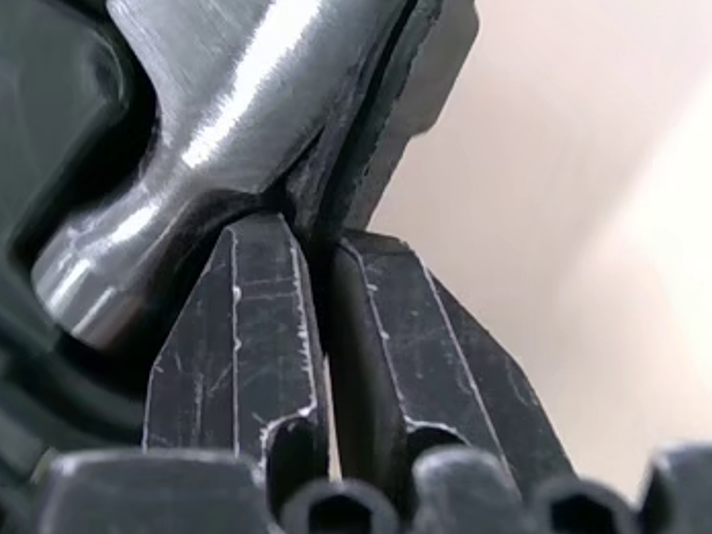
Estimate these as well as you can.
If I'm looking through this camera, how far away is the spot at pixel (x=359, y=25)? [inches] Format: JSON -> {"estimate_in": 3.2}
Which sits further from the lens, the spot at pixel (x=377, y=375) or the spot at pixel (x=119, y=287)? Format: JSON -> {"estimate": "spot at pixel (x=119, y=287)"}
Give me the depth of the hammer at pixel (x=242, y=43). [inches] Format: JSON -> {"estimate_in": 3.2}
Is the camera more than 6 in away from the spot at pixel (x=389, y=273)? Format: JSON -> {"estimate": false}
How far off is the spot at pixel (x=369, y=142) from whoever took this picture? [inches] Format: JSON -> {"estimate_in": 3.4}
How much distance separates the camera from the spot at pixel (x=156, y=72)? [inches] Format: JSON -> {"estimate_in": 3.3}
